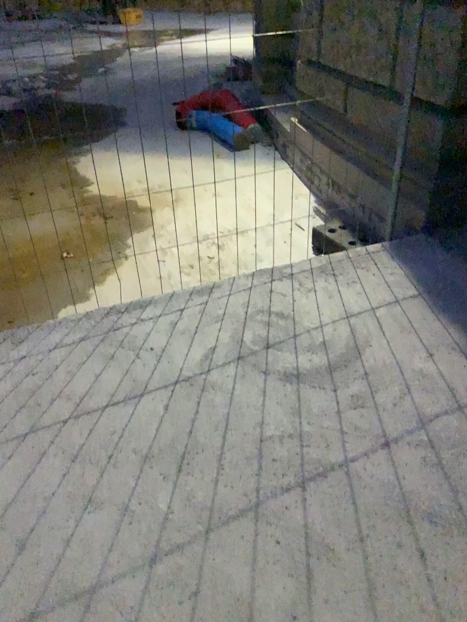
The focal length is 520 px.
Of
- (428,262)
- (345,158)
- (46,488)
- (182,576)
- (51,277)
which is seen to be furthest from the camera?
(345,158)

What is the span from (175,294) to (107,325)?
390 millimetres

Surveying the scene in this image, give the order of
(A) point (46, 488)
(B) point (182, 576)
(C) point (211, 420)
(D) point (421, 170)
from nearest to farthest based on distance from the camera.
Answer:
(B) point (182, 576), (A) point (46, 488), (C) point (211, 420), (D) point (421, 170)

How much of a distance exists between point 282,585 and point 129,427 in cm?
74

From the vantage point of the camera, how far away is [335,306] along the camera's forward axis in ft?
7.69

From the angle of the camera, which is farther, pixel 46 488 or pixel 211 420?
pixel 211 420

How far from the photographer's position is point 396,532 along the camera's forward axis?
1433 millimetres

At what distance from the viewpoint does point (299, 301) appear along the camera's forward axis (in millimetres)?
2391

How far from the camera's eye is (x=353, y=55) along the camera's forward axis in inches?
133

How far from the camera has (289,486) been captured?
157 centimetres

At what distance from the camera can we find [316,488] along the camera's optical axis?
1.56 metres

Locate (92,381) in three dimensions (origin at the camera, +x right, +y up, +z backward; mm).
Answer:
(-547, -302, -2016)

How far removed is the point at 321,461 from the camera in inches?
64.6

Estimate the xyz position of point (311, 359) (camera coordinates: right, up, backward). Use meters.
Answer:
(0.31, -0.22, -2.05)

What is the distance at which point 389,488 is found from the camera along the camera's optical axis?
1.54m

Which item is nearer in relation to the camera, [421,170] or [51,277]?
[421,170]

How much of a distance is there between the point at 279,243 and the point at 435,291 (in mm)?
1346

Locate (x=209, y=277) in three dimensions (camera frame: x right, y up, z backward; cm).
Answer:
(-14, 16, -311)

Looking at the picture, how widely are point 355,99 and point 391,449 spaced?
2523mm

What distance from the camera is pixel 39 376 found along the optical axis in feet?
6.77

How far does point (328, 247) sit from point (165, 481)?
2.15 meters

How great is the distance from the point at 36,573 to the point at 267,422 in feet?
2.71

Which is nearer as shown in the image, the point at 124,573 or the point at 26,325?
the point at 124,573
